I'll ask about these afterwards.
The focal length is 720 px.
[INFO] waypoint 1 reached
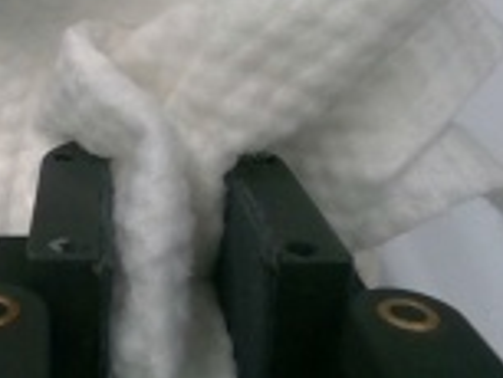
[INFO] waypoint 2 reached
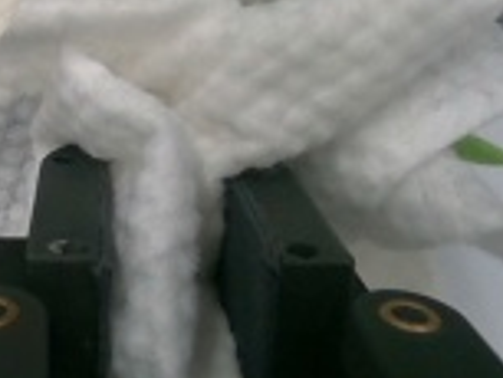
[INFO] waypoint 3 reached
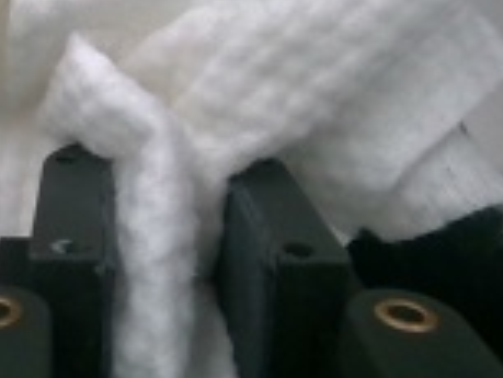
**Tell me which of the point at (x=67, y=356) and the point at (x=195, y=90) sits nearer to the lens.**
the point at (x=67, y=356)

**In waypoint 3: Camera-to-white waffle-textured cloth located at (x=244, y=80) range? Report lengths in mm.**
around 95 millimetres

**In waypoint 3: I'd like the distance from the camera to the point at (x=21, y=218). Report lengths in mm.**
around 108 millimetres

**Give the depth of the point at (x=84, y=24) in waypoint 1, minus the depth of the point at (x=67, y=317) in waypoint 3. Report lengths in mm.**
21 millimetres

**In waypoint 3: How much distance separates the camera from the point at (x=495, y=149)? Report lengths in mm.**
around 356 millimetres

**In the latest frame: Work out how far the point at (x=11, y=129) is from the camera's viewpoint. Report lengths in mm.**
around 113 millimetres

